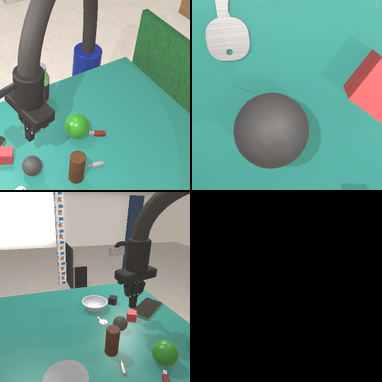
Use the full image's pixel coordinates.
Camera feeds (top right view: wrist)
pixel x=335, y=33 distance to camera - 21.0 cm
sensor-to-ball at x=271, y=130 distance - 18.4 cm
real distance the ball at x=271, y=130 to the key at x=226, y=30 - 7.1 cm
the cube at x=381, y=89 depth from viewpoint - 18.7 cm
